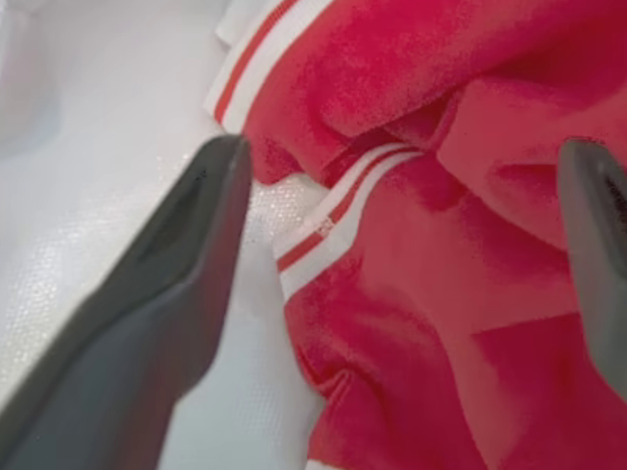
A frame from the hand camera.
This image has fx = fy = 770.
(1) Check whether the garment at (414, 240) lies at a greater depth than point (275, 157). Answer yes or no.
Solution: No.
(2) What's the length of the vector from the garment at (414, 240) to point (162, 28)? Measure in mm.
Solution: 81 millimeters.
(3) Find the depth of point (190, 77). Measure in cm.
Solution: 20.1 centimeters.
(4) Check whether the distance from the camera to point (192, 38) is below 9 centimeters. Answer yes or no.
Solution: No.
